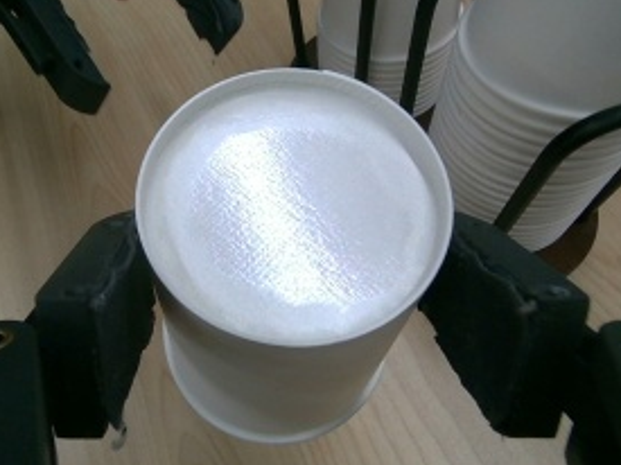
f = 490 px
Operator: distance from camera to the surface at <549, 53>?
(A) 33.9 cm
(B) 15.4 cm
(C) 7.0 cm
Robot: B
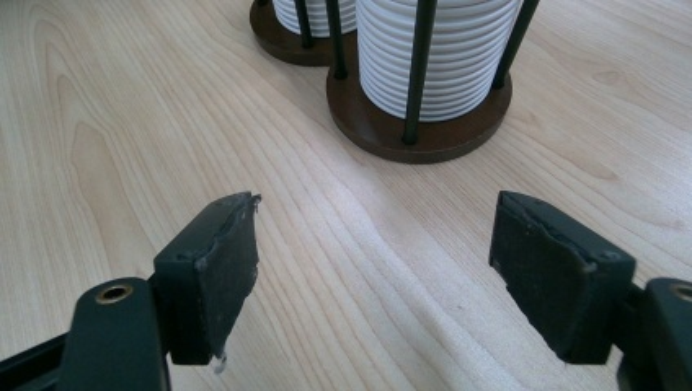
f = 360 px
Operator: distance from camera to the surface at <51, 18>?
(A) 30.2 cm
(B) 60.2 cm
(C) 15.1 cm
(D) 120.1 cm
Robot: A
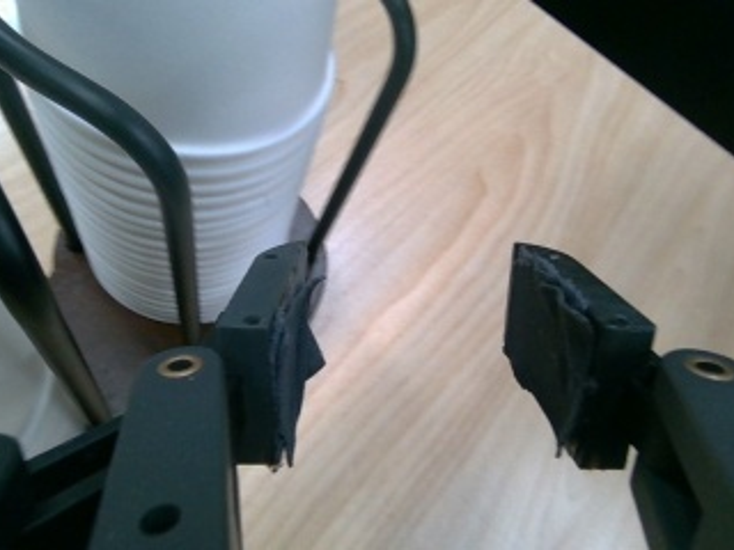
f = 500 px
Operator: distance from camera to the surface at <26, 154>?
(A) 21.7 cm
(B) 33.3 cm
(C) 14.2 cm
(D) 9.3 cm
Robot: C
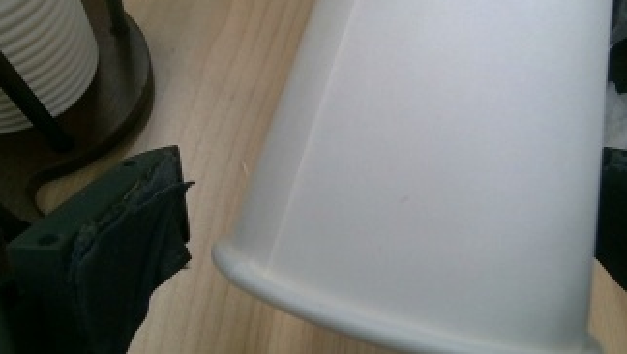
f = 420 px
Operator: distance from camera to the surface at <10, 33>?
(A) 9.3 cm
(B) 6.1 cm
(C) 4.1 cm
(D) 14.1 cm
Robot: D
